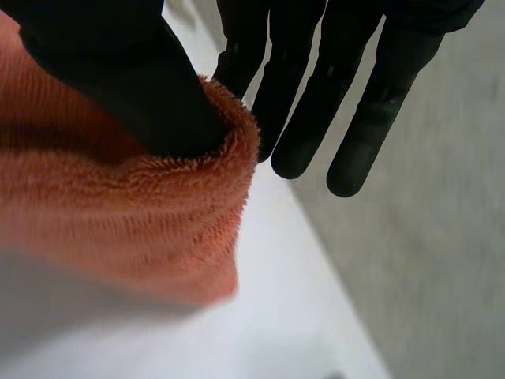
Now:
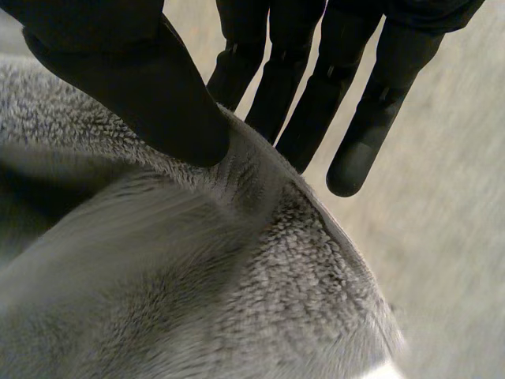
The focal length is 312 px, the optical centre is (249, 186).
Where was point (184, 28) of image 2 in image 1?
out of view
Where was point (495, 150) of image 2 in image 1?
out of view
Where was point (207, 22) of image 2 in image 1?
out of view
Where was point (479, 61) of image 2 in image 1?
out of view
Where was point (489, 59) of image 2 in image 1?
out of view
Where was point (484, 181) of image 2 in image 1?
out of view
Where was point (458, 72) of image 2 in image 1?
out of view
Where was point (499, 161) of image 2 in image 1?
out of view
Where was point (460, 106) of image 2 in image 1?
out of view
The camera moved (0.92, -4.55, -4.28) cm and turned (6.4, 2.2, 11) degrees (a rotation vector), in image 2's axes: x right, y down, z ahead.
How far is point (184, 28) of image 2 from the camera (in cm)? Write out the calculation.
In image 1: out of view, so can't triangulate
Depth: about 80.2 cm
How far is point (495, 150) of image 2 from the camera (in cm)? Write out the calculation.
In image 1: out of view, so can't triangulate
Depth: about 56.1 cm
